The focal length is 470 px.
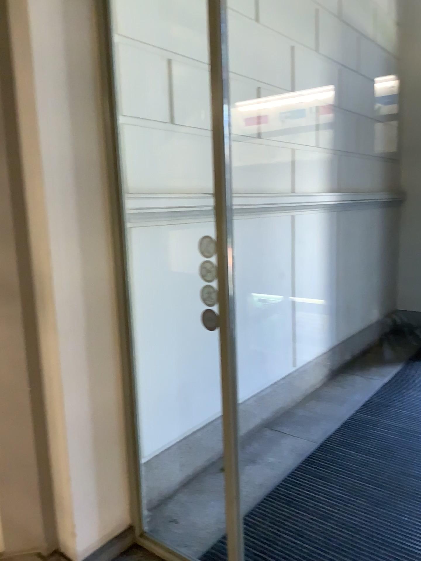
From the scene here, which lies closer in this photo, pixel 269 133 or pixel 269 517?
pixel 269 517

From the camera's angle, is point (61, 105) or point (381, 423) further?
point (381, 423)

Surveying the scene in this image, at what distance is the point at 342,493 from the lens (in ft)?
9.32

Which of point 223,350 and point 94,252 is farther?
point 94,252

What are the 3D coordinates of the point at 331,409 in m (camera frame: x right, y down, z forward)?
(1.03, 1.14, 3.94)

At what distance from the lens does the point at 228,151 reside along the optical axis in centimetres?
312

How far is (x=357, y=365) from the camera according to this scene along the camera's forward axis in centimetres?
494

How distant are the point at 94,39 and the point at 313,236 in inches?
108

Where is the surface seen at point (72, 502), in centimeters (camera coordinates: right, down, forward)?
(-65, 108, 222)

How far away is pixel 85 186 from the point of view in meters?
2.15

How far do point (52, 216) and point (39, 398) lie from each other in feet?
2.85

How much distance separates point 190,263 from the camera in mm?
2947

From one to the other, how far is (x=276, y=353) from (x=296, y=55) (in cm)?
252

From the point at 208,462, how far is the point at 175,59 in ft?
8.47

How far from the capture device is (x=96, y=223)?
221 centimetres

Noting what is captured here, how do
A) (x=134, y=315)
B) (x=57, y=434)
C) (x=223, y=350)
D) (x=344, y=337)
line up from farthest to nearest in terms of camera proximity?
(x=344, y=337), (x=134, y=315), (x=57, y=434), (x=223, y=350)

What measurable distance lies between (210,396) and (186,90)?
2015 millimetres

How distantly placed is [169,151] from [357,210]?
278cm

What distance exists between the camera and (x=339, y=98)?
4434mm

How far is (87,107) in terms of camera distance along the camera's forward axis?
212 cm

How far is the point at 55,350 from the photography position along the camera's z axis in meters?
2.14

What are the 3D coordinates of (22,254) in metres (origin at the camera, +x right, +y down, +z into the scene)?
(-0.87, -0.09, 2.16)

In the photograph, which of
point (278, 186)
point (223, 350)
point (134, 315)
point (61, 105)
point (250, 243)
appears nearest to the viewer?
point (223, 350)
